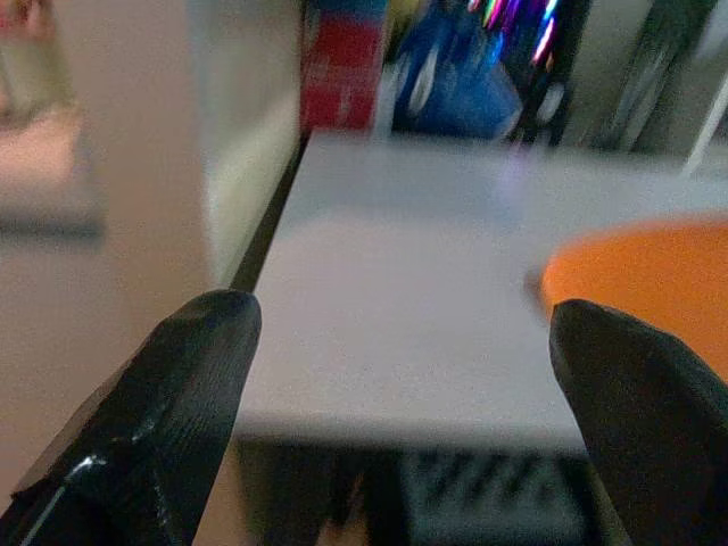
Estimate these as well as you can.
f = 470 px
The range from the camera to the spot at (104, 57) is 0.296 m.
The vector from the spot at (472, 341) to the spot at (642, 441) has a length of 0.290 m.
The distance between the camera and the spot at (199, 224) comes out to 0.362 m.
